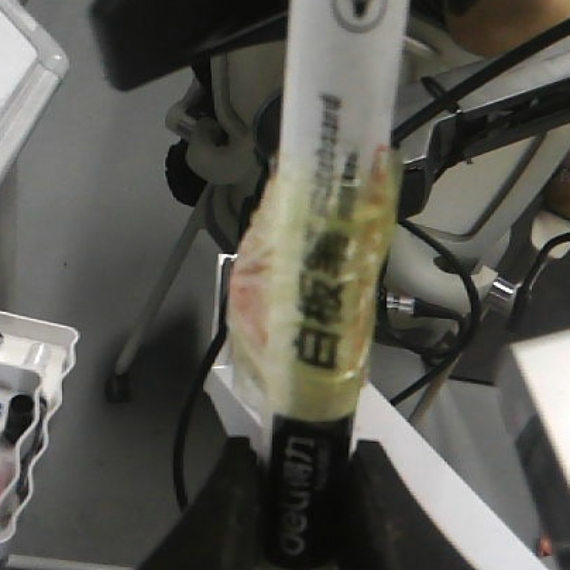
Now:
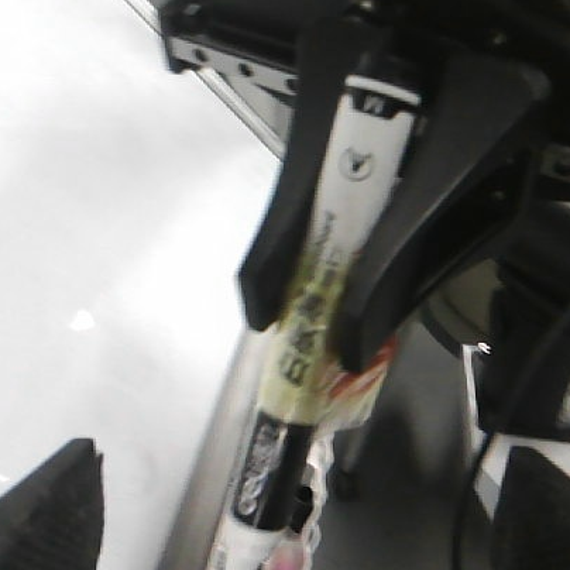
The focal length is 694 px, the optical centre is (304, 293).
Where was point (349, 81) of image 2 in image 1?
moved
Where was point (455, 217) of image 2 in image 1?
moved
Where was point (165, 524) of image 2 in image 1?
out of view
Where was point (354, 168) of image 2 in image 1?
moved
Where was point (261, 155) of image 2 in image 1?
out of view
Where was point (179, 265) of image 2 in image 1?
out of view
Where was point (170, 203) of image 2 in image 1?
out of view
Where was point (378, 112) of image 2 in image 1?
moved
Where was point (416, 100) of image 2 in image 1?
moved
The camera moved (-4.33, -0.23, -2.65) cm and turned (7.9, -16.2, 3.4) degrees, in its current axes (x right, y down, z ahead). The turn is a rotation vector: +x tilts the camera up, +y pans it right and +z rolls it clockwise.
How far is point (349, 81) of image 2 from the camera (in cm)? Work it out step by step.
In image 1: it moved, so can't triangulate
Estimated depth ≈ 16.0 cm
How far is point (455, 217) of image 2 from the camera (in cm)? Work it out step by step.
In image 1: it moved, so can't triangulate
Estimated depth ≈ 16.2 cm
